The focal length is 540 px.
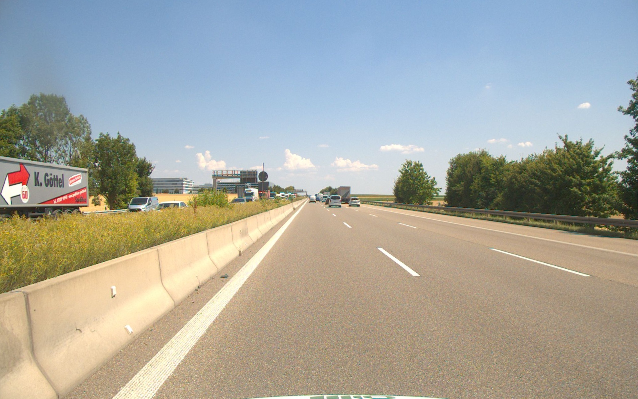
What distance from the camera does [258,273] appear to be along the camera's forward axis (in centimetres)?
1103

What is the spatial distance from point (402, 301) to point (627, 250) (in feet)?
39.8

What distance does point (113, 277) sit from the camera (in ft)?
18.5

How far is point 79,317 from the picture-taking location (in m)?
4.81

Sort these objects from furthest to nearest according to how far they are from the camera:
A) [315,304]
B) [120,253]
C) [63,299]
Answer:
[315,304], [120,253], [63,299]

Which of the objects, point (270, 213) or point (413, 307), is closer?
point (413, 307)

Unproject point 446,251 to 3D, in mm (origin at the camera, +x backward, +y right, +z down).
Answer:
(-16192, 3679, 1581)

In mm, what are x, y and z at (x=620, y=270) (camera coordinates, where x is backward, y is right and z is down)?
(-12056, 6657, 1593)

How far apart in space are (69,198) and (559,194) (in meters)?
31.2

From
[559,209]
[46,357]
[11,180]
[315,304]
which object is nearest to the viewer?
[46,357]

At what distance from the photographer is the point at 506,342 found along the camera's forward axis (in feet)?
19.3

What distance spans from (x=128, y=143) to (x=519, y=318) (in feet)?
226

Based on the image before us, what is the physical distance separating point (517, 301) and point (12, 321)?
680 centimetres

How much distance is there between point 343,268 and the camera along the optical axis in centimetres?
1205

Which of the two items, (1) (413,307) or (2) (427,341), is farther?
(1) (413,307)

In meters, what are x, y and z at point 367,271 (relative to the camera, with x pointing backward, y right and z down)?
(-11.44, 0.92, 1.54)

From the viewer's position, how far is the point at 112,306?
557 centimetres

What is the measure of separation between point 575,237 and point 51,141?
43189mm

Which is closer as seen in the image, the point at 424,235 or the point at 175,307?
the point at 175,307

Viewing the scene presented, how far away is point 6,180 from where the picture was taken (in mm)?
25513

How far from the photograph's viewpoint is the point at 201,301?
26.3 feet

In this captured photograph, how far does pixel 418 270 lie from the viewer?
11805 mm

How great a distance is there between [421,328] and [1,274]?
172 inches
